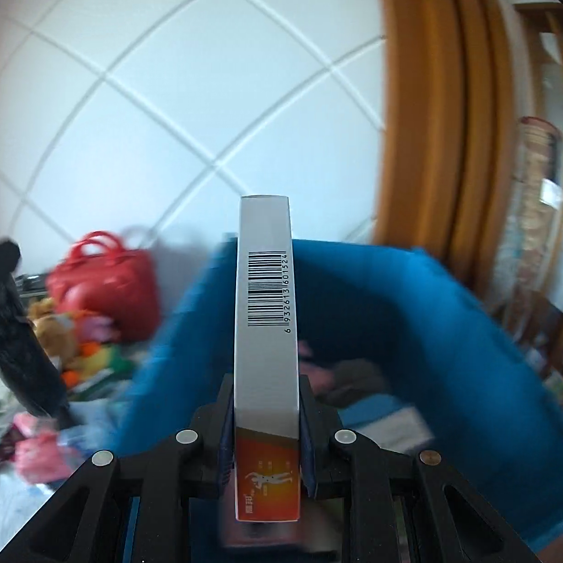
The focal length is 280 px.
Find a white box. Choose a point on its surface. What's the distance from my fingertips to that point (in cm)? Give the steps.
Where the fingertips would meet: at (268, 386), depth ≈ 12.9 cm
White box: at (267, 289), depth ≈ 10.9 cm
Forward = object depth - fingertip depth = 10.9 - 12.9 = -2.0 cm
Right of the fingertips ≈ -0.1 cm
Down from the fingertips ≈ -4.4 cm
Total distance = √(forward² + right² + down²) = √((-2.0)² + (-0.1)² + (-4.4)²) = 4.8 cm
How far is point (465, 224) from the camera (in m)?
0.640
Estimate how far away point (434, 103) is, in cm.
47.2
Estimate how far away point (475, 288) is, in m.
0.768
